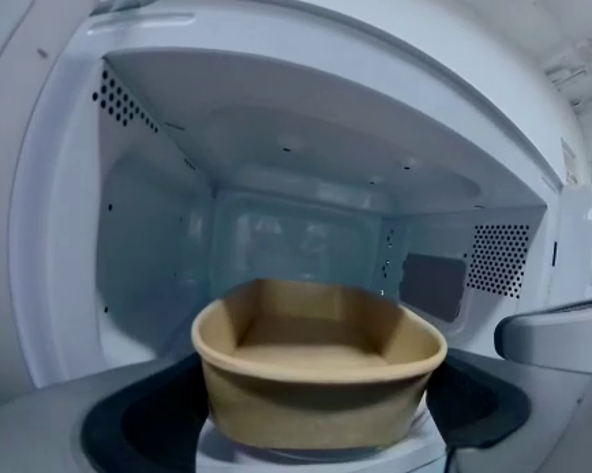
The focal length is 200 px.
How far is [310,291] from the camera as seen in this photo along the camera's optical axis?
223 millimetres

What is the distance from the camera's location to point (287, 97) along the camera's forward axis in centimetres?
8.4

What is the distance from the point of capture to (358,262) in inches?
13.80

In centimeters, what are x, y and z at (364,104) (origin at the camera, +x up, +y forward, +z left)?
(5.7, 7.8, -2.8)

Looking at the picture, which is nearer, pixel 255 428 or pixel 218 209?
pixel 255 428

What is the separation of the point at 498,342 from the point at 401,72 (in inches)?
5.52

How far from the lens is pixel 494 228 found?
0.477 ft

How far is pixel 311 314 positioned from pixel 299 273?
126mm

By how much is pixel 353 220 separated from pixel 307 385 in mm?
307

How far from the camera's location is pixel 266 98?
87mm

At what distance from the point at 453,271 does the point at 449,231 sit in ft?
0.163

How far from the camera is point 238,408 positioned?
71mm

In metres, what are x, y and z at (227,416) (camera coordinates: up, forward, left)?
(-0.083, 0.074, 0.035)

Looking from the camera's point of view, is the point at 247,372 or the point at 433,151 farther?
the point at 433,151

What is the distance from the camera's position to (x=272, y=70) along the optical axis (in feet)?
0.219

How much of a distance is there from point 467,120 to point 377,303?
0.488 feet

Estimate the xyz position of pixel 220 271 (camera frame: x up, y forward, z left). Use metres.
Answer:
(-0.055, 0.319, 0.121)

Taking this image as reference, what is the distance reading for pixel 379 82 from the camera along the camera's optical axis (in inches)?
2.64

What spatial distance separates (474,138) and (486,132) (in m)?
0.014

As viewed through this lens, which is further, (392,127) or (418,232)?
(418,232)

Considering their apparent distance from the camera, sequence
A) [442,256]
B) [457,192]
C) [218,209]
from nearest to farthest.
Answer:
[457,192] < [442,256] < [218,209]

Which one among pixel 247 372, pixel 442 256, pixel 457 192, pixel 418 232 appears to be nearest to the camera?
pixel 247 372

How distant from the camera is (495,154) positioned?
0.262 feet
